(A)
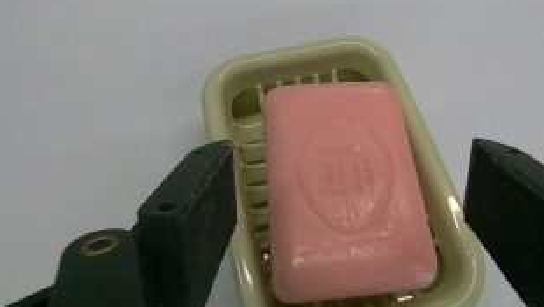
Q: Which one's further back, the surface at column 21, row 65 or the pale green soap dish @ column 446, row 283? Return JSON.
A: {"answer": "surface at column 21, row 65"}
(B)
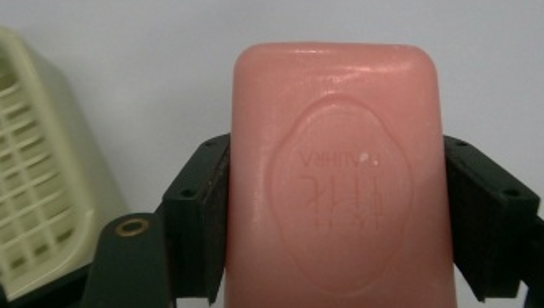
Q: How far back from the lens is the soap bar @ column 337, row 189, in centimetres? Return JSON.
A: {"answer_cm": 7.3}
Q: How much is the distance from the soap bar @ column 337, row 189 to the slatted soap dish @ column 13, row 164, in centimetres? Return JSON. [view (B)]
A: {"answer_cm": 14.8}
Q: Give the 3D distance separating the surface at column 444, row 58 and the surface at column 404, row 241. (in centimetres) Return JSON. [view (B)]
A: {"answer_cm": 16.0}
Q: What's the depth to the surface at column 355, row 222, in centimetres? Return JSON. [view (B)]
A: {"answer_cm": 7.2}
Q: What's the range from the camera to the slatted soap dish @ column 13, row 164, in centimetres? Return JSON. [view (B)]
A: {"answer_cm": 15.6}
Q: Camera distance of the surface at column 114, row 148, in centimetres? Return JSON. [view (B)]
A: {"answer_cm": 17.7}
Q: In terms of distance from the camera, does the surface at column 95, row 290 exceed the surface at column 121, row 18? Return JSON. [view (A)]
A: {"answer": false}
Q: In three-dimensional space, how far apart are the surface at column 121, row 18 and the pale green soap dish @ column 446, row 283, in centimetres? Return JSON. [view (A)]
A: {"answer_cm": 20.8}
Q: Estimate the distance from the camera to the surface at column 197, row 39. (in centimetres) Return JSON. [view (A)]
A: {"answer_cm": 21.1}
